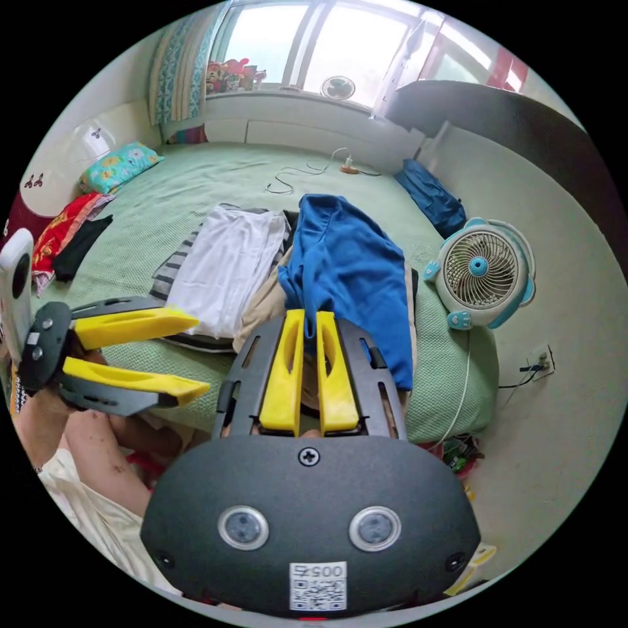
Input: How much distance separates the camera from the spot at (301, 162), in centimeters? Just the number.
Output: 78.5
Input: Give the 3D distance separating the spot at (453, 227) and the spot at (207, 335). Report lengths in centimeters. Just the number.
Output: 104.1
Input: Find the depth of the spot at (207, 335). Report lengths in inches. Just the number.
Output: 9.5
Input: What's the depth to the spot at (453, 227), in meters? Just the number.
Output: 0.675
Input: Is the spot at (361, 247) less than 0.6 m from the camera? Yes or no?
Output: yes
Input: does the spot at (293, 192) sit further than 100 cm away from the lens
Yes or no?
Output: no
